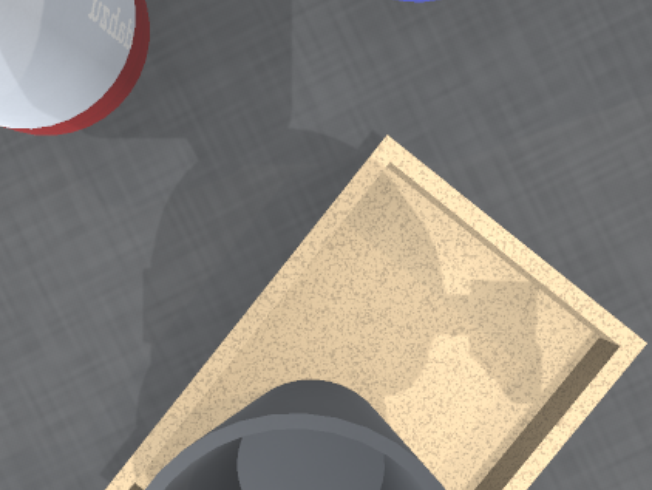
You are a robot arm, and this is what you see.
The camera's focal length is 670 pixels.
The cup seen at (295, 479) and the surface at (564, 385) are 9 cm apart.
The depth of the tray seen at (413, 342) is 20 cm.
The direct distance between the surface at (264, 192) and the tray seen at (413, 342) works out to 6 cm.
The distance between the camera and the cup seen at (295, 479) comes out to 20 cm.
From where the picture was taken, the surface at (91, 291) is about 21 cm away.
